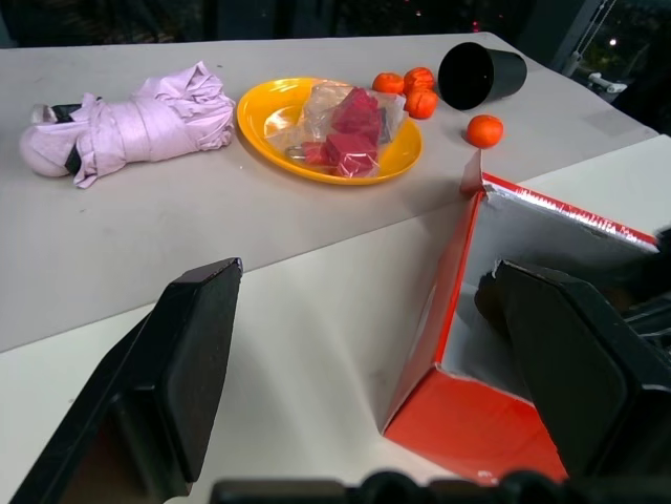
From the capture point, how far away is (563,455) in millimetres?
73

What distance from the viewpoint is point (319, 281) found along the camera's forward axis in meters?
0.300

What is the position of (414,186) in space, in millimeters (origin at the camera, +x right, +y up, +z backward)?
(78, 65, -409)

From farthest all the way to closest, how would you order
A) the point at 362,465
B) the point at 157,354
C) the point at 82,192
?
1. the point at 82,192
2. the point at 362,465
3. the point at 157,354

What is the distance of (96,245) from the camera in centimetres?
29.0

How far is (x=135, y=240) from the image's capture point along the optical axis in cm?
29.9

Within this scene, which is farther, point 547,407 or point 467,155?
point 467,155

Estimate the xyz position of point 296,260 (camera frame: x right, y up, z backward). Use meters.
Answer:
(-0.029, -0.007, -0.312)

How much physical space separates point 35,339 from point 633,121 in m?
0.803

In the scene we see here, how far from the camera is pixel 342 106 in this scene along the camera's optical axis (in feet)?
1.318

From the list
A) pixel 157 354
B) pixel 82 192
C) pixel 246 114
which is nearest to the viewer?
pixel 157 354

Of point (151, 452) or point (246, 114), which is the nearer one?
point (151, 452)

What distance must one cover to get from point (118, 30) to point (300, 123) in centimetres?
69.3

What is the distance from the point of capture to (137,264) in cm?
28.5

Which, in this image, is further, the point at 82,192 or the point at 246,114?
the point at 246,114

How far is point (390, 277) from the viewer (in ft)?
1.035

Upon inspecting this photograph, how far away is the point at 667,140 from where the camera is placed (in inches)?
23.99

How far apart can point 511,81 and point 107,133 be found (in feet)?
1.515

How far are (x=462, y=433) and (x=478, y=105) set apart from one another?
446 millimetres

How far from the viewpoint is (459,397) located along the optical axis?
17.0 centimetres

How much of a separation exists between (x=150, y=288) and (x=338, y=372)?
13.5 centimetres

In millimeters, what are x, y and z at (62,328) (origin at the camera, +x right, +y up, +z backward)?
(-162, -45, -242)

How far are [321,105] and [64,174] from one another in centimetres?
23.7
